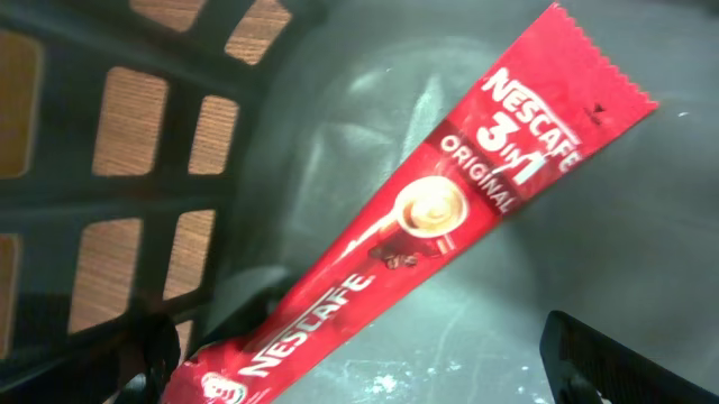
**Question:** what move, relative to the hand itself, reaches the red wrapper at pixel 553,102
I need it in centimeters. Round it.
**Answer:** right 5, up 5, forward 3

